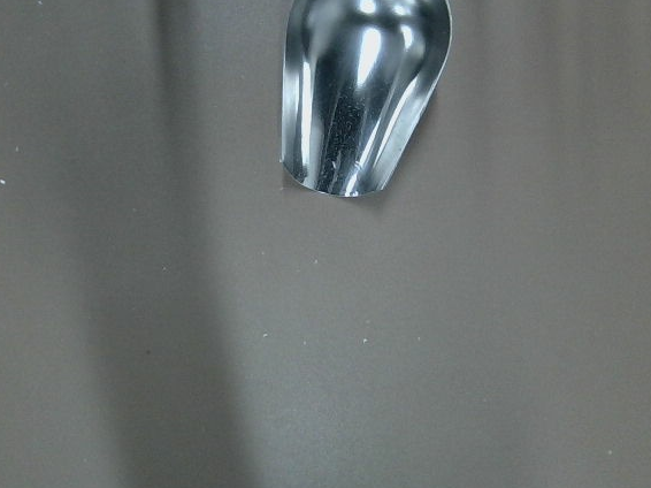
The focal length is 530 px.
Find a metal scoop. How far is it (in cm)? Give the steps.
Position in the image: (367, 42)
Edge pixels: (284, 61), (440, 74)
Apparent size = √((440 − 284)² + (74 − 61)²) = 157 px
Physical size ≈ 9.4 cm
Depth = focal length × physical size ÷ apparent size = 530 × 9.4 ÷ 157 = 31.7 cm
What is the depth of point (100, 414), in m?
0.356
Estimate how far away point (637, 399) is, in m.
0.365
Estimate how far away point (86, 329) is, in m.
0.353
